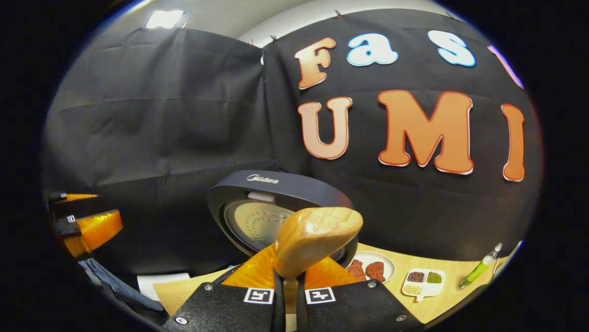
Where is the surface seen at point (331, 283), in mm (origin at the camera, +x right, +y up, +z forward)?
(23, -77, 75)

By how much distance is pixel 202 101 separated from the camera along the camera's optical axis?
2.590 ft

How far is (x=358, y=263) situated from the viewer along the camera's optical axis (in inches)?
18.06

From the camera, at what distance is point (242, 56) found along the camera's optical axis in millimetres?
960

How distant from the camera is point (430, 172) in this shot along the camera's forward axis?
0.449 meters

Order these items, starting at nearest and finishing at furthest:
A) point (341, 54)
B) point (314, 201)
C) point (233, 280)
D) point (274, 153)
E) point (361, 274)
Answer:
point (233, 280) → point (314, 201) → point (361, 274) → point (341, 54) → point (274, 153)

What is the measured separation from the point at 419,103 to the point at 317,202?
59.4cm

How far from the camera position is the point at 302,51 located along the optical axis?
2.576 feet

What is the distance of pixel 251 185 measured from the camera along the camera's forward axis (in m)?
0.155

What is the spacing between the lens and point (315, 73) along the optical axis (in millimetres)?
751

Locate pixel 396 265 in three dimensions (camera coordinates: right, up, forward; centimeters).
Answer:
(37.0, -39.8, 42.3)

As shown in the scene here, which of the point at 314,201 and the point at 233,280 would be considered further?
the point at 314,201

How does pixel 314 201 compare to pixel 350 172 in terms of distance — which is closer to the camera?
pixel 314 201

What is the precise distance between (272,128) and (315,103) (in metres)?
0.390

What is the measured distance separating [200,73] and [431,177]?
1265 mm

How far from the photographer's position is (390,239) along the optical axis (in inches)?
21.87

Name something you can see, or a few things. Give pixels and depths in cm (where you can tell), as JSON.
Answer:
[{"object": "green pen", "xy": [477, 271]}, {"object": "white divided dish", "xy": [423, 282]}, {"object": "wooden spoon", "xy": [317, 237], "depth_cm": 6.9}]

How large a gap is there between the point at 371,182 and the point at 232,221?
558mm
